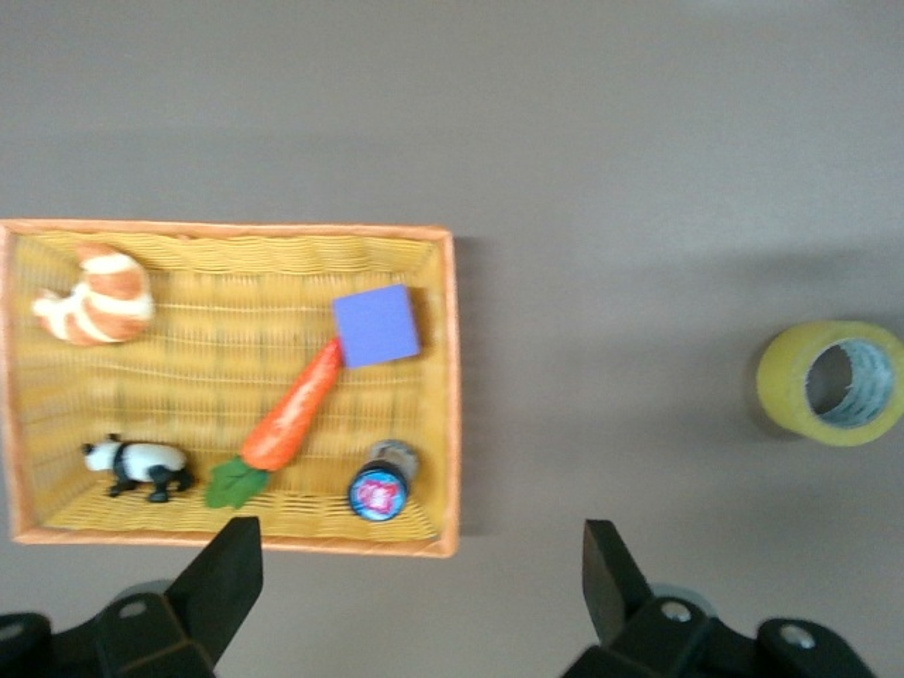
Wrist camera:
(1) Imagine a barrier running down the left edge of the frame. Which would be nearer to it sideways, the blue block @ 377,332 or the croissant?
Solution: The croissant.
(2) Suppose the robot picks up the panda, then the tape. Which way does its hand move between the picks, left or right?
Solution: Right.
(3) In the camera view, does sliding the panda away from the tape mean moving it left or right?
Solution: Left.
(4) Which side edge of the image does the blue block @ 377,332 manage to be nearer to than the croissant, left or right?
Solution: Right.
